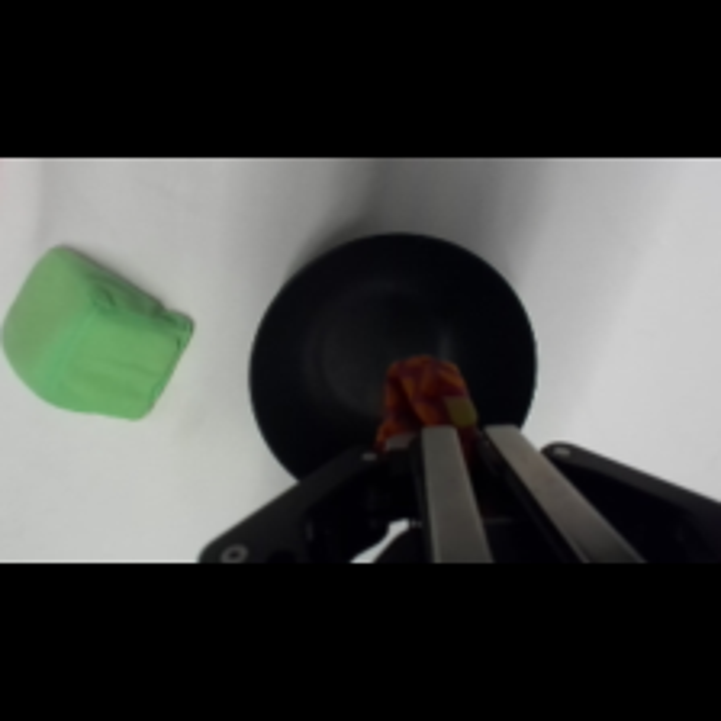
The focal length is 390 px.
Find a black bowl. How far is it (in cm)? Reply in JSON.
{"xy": [323, 352], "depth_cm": 28.1}
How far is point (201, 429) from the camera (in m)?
0.292
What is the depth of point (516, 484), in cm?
9.3
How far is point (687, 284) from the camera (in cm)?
30.1
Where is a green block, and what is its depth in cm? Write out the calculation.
Location: (82, 336)
Edges: (54, 405), (124, 285)
Span in pixels = sqrt((124 - 54)^2 + (405 - 285)^2) = 139 px
Real span ≈ 8.5 cm
Depth = focal length * real span / span in pixels = 390 * 8.5 / 139 = 23.8 cm
